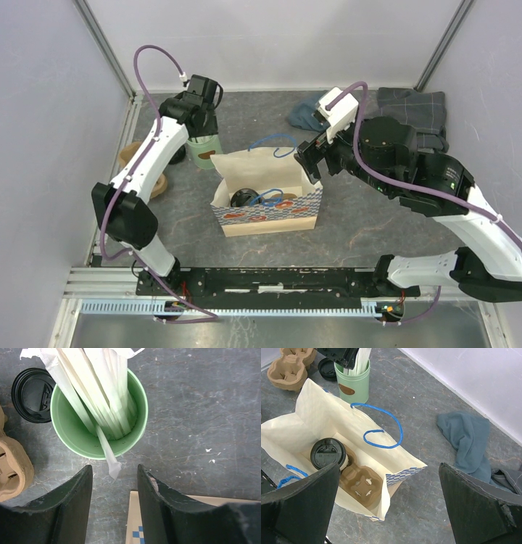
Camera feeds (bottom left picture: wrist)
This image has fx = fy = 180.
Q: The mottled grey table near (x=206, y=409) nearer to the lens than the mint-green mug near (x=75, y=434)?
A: No.
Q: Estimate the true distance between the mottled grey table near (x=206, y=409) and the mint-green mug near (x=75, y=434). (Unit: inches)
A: ~9.9 in.
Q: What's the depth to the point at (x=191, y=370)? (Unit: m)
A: ~0.327 m.
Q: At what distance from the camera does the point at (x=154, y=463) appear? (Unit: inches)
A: ~14.0 in.
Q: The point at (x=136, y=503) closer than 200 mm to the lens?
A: No.
